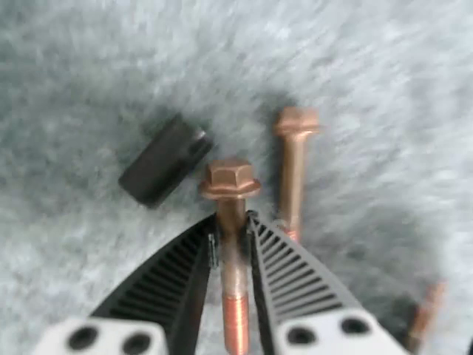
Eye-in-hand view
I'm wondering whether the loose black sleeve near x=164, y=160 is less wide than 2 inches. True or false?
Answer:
True.
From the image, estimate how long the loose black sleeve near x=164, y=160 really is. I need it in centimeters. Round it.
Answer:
3 centimeters.
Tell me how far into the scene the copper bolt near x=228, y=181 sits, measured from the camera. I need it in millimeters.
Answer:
114 millimeters.
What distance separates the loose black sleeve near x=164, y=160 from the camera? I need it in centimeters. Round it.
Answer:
12 centimeters.
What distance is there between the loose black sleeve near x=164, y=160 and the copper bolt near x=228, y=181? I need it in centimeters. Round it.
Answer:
2 centimeters.
